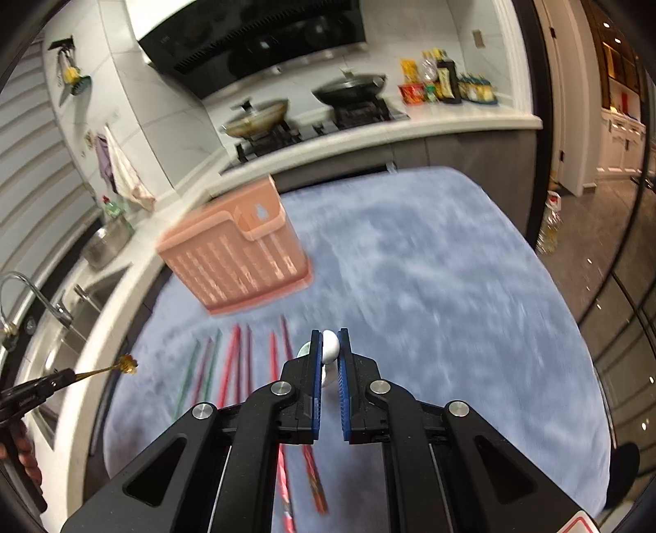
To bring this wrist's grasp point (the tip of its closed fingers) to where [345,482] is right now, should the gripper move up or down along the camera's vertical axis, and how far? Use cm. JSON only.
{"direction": "down", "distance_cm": 14.3}

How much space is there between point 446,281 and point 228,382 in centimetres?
29.2

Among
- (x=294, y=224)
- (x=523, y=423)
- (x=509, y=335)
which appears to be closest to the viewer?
(x=523, y=423)

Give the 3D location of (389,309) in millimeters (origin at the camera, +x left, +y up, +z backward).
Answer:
(-68, -38, -281)

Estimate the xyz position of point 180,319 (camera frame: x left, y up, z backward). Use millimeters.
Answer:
(269, -80, -397)

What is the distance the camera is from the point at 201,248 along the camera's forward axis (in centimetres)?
28.8

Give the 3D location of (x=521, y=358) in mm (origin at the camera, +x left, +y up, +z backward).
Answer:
(-185, -80, -184)

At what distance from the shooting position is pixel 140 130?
0.631 m

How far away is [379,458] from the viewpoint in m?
0.173

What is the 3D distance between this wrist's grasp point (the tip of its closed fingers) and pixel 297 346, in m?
0.169

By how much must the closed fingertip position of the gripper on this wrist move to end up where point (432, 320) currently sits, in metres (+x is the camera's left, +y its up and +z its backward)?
(-0.108, -0.012, -0.123)

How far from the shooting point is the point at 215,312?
14.72 inches

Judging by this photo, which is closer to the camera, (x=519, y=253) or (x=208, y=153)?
(x=519, y=253)

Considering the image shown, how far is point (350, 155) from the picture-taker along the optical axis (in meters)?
0.772

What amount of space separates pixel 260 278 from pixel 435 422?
0.306m

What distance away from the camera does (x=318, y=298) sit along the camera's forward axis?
1.074 ft

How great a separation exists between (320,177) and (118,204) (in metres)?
0.923

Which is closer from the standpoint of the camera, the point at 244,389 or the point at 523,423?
the point at 523,423

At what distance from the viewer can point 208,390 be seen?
0.902 feet

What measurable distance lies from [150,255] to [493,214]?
0.770 metres

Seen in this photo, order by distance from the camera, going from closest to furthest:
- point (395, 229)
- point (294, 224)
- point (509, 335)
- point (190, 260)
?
point (509, 335)
point (190, 260)
point (395, 229)
point (294, 224)

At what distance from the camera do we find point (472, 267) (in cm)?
27.9

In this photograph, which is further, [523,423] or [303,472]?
[303,472]

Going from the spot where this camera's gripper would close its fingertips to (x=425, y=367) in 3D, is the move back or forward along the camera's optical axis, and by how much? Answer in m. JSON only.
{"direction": "forward", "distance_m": 0.091}

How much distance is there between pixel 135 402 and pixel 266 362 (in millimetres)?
260

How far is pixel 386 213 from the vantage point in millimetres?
415

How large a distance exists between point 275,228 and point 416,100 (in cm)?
110.0
